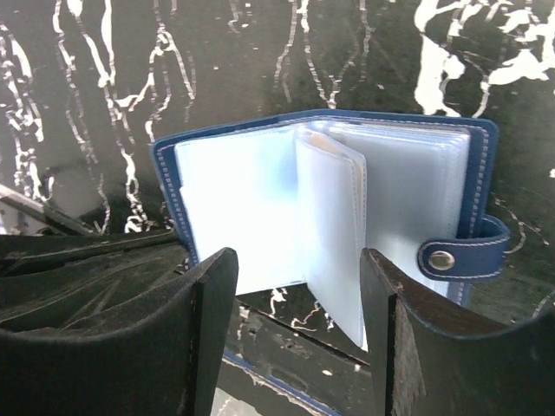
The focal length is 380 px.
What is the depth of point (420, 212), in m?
0.16
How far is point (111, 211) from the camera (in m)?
0.31
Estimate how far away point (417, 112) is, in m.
0.16
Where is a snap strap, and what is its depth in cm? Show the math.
Position in the image: (462, 256)
Edge pixels: (423, 275), (509, 237)
Size in the image = √((509 - 423)² + (275 - 237)²) = 94 px
Real size ≈ 3.8 cm
Distance = focal length · real size / size in the image = 380 · 3.8 / 94 = 15.4 cm
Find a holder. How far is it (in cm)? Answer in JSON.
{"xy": [242, 191], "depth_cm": 18.0}
